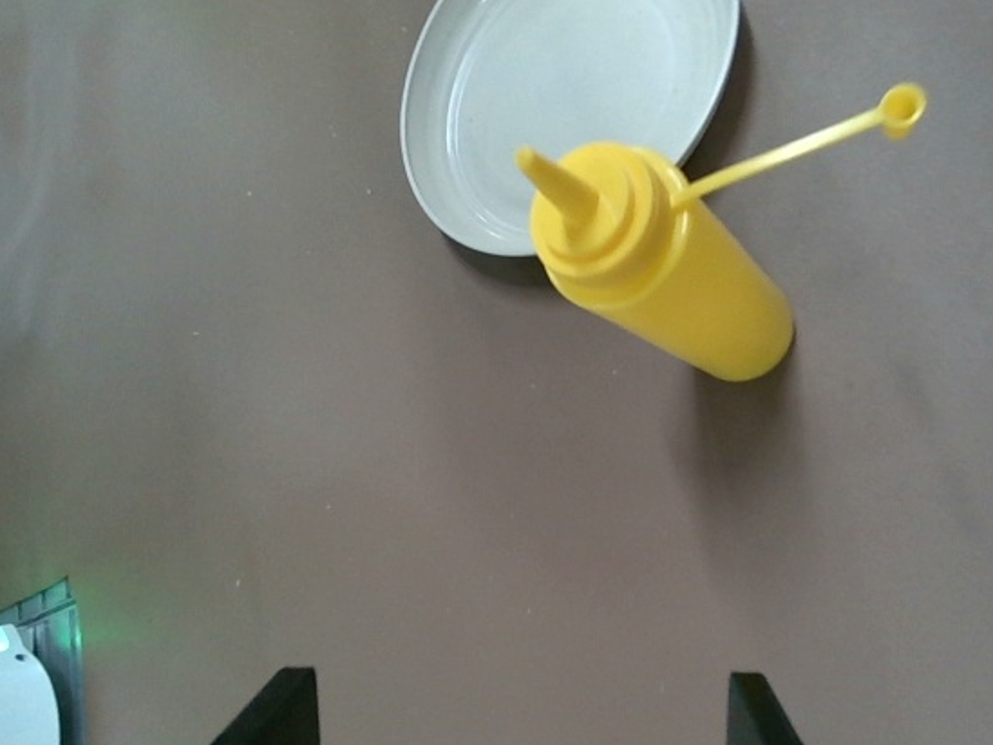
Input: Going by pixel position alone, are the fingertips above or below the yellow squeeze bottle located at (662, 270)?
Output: below
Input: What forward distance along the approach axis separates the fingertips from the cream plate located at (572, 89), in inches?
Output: approximately 9.2 inches
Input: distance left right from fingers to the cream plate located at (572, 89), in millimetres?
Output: right by 11 millimetres
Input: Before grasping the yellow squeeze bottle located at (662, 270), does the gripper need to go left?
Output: no
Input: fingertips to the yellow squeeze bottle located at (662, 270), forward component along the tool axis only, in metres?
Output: approximately 0.040 metres
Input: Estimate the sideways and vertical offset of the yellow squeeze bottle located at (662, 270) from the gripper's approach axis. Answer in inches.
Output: right by 1.4 inches; up by 4.0 inches
